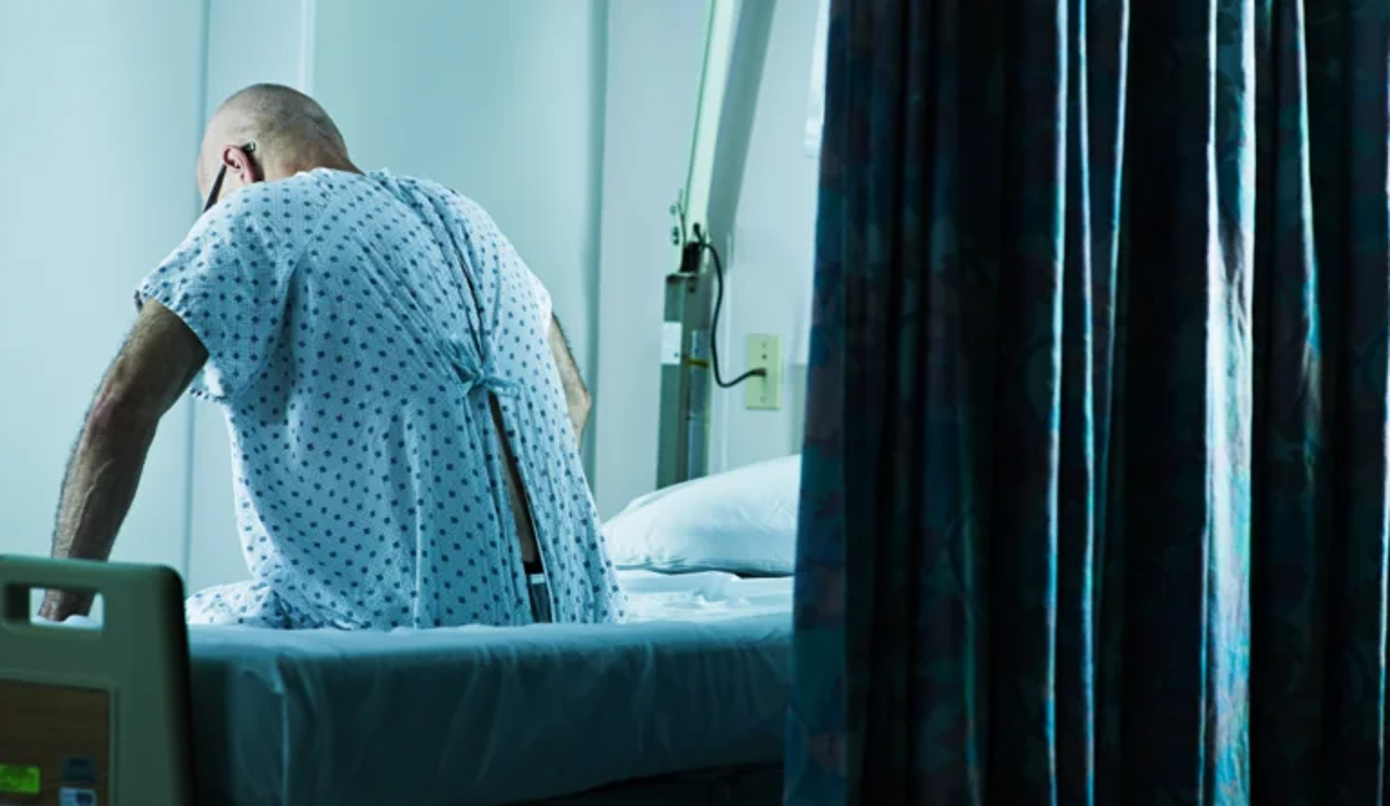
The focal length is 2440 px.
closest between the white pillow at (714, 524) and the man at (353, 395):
the man
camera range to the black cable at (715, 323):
15.4 ft
